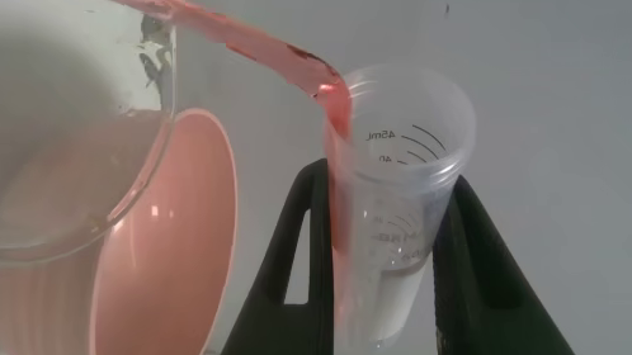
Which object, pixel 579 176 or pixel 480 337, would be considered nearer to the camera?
pixel 480 337

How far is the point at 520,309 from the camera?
0.074 m

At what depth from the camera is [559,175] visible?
284 millimetres

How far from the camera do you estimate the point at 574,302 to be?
31.8 centimetres

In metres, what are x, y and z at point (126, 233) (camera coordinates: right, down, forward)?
(-0.106, 0.032, 0.237)

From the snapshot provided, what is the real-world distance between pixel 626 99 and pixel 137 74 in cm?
31.8

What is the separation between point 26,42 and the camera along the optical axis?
0.190 meters

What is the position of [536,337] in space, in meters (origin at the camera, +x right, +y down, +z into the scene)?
(0.039, 0.028, 0.069)

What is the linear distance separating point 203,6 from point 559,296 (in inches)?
13.54

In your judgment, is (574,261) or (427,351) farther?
(427,351)

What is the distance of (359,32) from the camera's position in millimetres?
271

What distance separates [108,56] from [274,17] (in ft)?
0.336

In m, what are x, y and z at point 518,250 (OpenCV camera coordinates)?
(0.159, 0.057, 0.310)

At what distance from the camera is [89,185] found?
0.148 meters

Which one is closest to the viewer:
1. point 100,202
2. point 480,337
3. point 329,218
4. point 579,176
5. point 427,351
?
point 480,337

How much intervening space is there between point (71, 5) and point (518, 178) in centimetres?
29.0

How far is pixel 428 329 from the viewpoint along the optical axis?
0.351 metres

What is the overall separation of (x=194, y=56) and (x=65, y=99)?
97 millimetres

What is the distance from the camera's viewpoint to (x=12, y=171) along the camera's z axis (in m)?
0.174

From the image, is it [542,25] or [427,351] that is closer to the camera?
[542,25]

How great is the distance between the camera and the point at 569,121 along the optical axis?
0.886 feet

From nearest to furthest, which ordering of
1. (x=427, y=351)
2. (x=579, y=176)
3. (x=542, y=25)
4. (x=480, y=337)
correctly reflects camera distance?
(x=480, y=337), (x=542, y=25), (x=579, y=176), (x=427, y=351)

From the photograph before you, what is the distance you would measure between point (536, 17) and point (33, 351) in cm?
30.5
